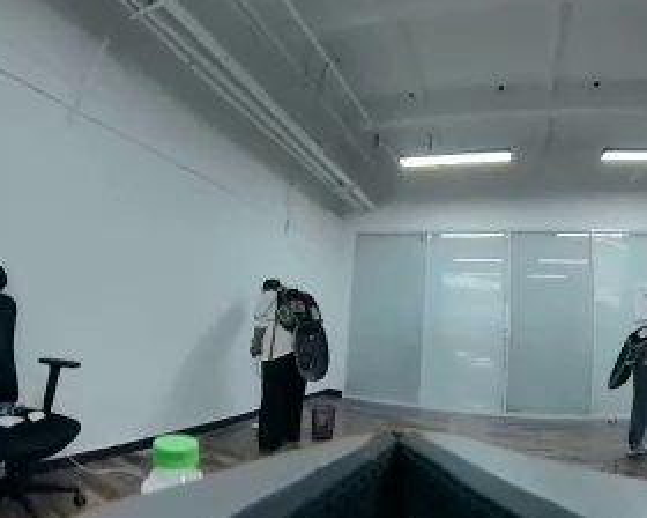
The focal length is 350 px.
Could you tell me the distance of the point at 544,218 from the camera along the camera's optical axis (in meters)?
3.962

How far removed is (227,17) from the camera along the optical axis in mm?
2676

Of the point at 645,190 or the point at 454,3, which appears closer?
the point at 454,3

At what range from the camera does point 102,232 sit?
2177mm

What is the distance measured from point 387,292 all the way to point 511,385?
210.0 cm

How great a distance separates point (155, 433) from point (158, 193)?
5.899 feet

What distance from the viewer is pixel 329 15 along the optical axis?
109.72 inches

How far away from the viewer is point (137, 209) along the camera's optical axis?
2.404 metres

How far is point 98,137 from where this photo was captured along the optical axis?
209.7 cm

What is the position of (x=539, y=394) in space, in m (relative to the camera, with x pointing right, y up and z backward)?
(2.637, -1.713, -3.618)

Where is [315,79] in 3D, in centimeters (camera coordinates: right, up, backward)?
(-13.1, 186.0, -345.2)

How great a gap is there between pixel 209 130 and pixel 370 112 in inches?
81.30

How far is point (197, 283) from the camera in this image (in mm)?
2898

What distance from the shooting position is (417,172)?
4915 millimetres

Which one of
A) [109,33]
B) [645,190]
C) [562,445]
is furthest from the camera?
[645,190]

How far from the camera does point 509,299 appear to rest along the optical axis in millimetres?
4012

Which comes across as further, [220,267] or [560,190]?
[560,190]

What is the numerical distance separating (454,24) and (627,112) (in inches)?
84.70

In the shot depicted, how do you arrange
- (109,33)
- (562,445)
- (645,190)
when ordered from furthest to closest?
(645,190) > (562,445) > (109,33)

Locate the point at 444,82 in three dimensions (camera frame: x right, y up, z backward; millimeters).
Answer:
(1294, 2013, -3514)

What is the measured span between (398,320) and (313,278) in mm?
1320

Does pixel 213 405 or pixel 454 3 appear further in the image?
pixel 213 405

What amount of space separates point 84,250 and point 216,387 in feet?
5.324
